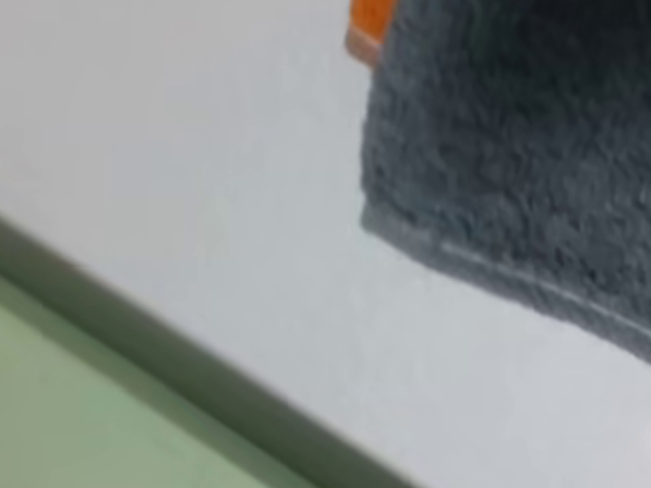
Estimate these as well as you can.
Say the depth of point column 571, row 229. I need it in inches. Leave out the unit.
7
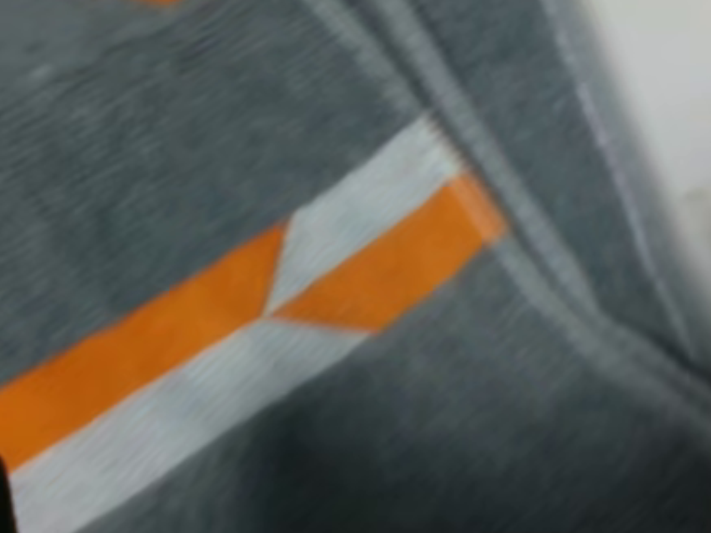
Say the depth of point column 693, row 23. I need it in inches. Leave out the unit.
8
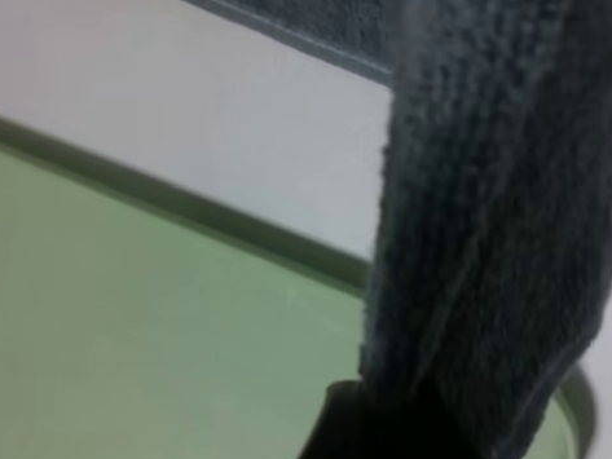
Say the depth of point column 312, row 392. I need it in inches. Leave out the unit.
13
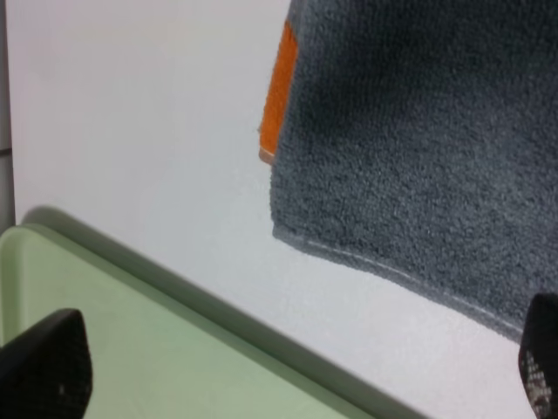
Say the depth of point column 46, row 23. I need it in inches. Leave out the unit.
10
